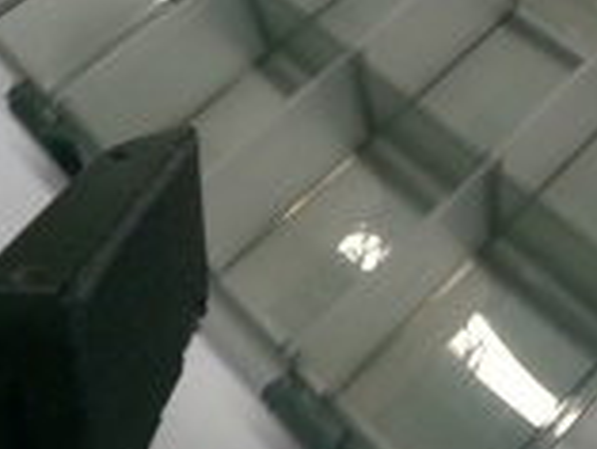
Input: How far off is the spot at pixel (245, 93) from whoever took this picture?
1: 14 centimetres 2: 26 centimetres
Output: 2
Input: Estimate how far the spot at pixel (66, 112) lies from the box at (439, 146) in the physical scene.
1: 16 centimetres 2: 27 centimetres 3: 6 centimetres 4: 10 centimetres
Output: 4
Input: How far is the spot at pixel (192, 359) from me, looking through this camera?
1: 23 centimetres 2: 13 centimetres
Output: 1
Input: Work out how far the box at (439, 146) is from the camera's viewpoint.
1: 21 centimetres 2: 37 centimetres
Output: 1
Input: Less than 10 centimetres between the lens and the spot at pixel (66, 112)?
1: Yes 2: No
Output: 2
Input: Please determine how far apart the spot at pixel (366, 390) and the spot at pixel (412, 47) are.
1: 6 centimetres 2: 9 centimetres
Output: 2
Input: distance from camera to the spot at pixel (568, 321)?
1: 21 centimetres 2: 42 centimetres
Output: 1
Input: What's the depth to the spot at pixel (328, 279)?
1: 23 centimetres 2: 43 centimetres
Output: 1
